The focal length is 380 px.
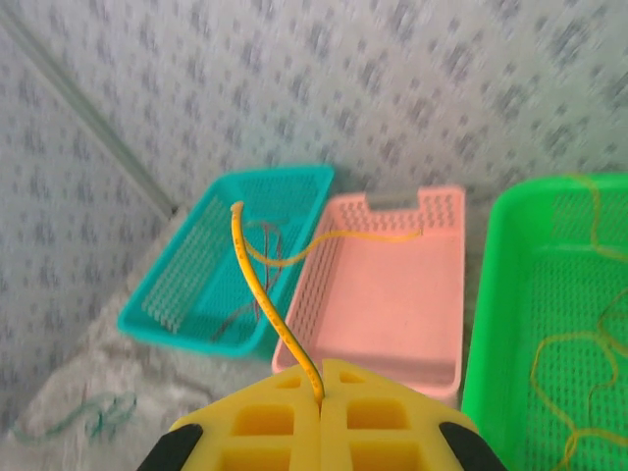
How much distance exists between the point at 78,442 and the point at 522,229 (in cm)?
70.6

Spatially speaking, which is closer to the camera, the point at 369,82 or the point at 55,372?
the point at 369,82

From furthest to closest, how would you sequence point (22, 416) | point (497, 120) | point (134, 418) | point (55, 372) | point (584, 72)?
point (55, 372) > point (22, 416) > point (134, 418) > point (497, 120) > point (584, 72)

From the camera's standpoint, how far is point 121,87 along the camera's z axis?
2.368 feet

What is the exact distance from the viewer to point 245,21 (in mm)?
533

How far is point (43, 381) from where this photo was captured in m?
0.743

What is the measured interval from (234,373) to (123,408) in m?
0.191

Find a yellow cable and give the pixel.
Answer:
(263, 294)

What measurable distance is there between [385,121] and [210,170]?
41.0cm

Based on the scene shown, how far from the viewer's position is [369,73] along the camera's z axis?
528 mm

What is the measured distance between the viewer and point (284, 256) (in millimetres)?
681

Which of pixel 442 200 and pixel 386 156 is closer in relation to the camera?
pixel 442 200

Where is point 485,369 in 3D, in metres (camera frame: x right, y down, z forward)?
(0.156, 0.123, 0.350)

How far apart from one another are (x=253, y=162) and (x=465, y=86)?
0.410 m

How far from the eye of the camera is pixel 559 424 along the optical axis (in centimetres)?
37.4

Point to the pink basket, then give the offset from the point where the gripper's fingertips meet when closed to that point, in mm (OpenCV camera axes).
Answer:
[392, 294], offset (110, 49, 455)

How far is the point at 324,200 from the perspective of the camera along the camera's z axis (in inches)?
23.29

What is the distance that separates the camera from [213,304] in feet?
2.193

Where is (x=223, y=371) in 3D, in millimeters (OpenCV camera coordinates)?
(-137, 201, 567)
